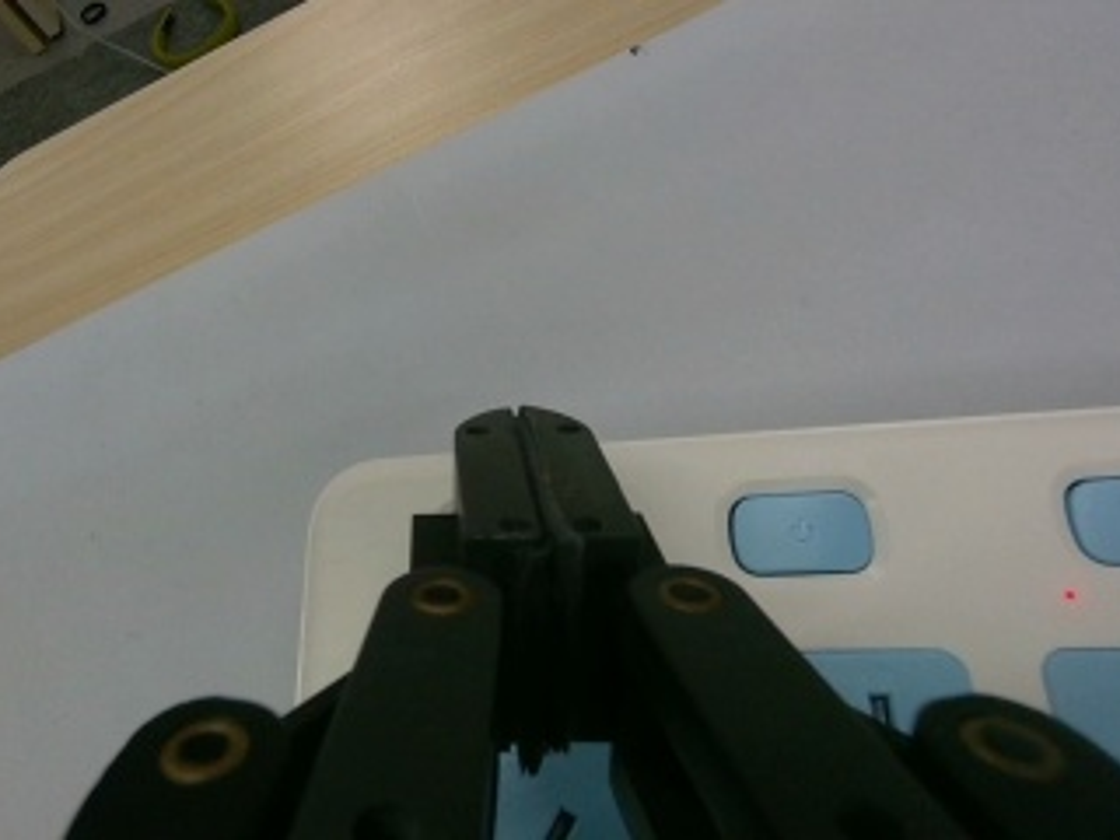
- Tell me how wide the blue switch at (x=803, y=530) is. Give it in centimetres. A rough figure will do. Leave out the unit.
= 1
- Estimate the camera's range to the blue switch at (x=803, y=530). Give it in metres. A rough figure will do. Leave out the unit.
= 0.10
